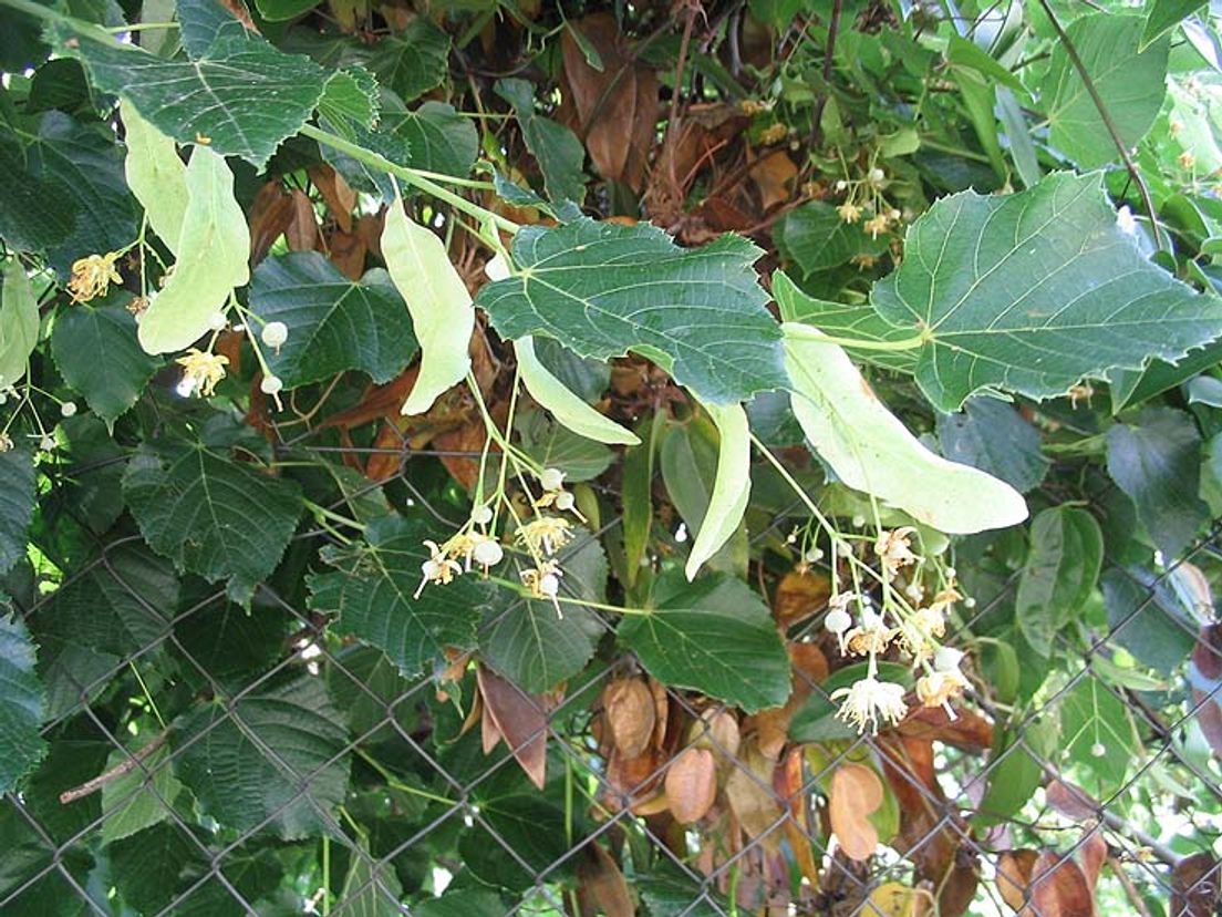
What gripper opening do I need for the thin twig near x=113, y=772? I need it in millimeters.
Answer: 5 mm
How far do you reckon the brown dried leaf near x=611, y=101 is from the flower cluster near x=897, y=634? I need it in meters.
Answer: 0.327 m
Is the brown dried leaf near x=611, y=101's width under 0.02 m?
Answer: no
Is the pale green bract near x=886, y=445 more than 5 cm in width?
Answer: no
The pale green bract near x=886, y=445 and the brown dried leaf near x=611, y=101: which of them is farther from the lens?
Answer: the brown dried leaf
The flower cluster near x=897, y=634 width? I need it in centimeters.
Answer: 4.3 cm
